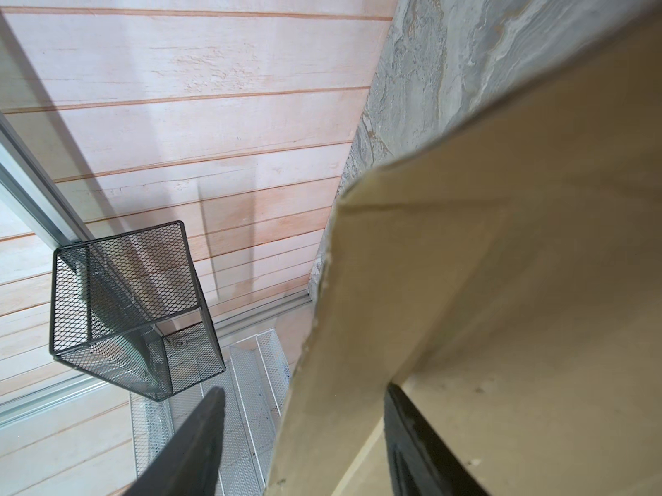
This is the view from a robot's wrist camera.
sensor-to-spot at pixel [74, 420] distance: 542 mm
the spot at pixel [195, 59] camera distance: 244 mm
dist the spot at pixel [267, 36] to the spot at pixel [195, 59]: 71 mm
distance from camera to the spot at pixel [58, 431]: 525 mm
